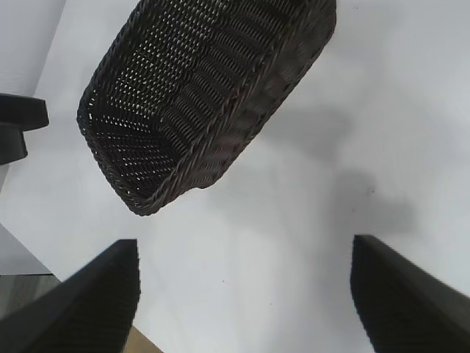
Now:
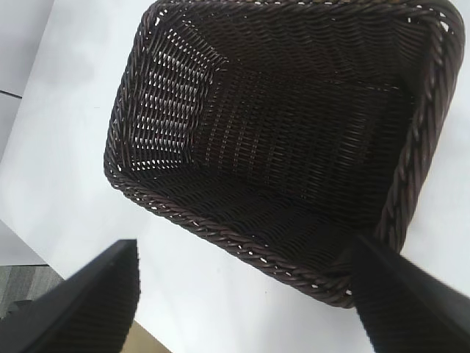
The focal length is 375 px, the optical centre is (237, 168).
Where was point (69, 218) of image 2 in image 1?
[74, 228]
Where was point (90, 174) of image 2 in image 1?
[95, 184]
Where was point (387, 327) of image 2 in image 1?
on the gripper
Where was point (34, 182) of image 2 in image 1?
[39, 191]
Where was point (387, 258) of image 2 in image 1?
on the gripper
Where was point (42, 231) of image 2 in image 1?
[47, 240]
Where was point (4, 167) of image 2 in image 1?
[9, 176]
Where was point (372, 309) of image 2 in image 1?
on the gripper
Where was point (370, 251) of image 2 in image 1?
on the gripper
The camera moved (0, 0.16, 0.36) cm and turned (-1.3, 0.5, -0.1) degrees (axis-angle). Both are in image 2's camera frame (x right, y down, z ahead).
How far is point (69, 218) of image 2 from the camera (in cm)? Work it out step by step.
Same point in image 1: (74, 228)
Lens distortion: small
Without the rotation = (74, 228) rotated by (1.3, -0.5, 0.1) degrees = (71, 219)
Parallax in x = 71 − 69 = 2 px, too small to triangulate
Depth ≈ 52.9 cm
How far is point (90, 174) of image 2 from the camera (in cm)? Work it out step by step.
Same point in image 1: (95, 184)
Lens distortion: small
Without the rotation = (95, 184) rotated by (1.3, -0.5, 0.1) degrees = (91, 175)
Parallax in x = 91 − 90 = 1 px, too small to triangulate
Depth ≈ 52.8 cm
